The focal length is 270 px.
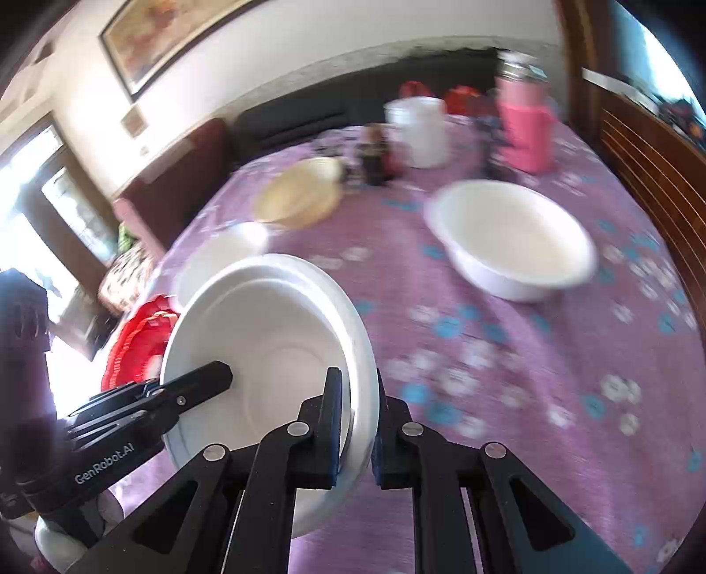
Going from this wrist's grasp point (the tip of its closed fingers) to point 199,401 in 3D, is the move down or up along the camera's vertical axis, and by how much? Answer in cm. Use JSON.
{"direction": "down", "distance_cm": 1.9}

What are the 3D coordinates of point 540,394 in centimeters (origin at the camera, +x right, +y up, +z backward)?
(14.7, -6.8, -16.1)

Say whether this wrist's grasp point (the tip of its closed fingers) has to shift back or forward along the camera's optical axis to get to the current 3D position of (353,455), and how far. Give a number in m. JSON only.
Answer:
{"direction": "back", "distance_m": 0.053}

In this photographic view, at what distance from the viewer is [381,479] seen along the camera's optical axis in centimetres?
6.5

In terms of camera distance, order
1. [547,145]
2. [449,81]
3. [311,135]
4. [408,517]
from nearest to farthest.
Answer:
[408,517] → [547,145] → [449,81] → [311,135]

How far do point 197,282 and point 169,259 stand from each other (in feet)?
0.738

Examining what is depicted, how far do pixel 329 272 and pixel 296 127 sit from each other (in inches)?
55.77

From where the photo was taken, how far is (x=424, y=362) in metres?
0.211

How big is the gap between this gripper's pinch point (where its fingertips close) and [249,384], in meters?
0.069

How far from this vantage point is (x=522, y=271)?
0.219 metres

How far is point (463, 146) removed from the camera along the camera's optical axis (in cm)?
39.5

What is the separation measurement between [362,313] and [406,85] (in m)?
1.062

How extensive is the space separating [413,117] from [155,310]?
1.562ft

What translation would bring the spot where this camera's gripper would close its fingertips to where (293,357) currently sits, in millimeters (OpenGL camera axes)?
(-33, 6, -22)

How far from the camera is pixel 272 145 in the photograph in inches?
54.20

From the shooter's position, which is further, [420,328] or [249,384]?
[420,328]

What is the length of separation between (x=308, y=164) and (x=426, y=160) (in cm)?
18.9

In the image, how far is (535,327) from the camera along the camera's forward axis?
7.42 inches

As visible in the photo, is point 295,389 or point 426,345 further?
point 426,345

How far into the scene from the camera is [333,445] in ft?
0.241

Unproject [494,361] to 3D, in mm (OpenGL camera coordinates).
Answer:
(116, -45, -190)

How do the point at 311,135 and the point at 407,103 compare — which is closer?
the point at 407,103

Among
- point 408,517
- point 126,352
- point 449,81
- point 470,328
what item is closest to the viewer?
point 408,517

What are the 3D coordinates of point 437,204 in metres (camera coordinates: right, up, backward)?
(0.078, 0.088, -0.219)

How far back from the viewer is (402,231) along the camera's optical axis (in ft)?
1.006

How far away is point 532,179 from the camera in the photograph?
11.66 inches

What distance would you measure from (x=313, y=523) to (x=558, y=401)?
0.612ft
